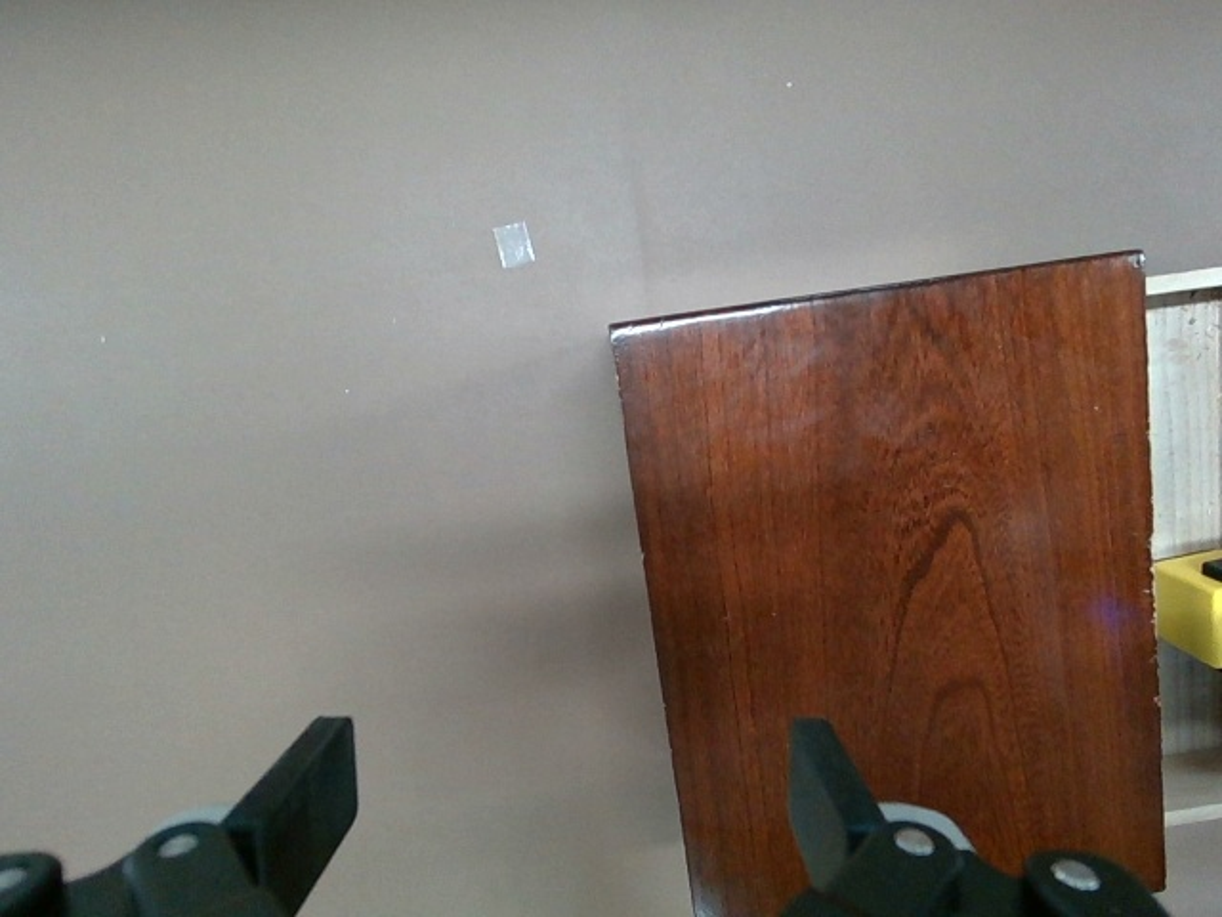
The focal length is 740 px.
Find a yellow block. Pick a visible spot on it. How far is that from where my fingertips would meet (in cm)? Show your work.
Where the fingertips would meet: pixel (570, 746), depth ≈ 16.4 cm
Yellow block: pixel (1186, 593), depth ≈ 43.0 cm
Forward = object depth − fingertip depth = 43.0 − 16.4 = 26.6 cm
Right of the fingertips ≈ 34.5 cm
Down from the fingertips ≈ 1.2 cm
Total distance = √(forward² + right² + down²) = √(26.6² + 34.5² + 1.2²) = 43.6 cm
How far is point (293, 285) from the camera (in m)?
0.54
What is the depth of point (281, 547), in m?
0.56
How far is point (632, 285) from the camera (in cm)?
54.0
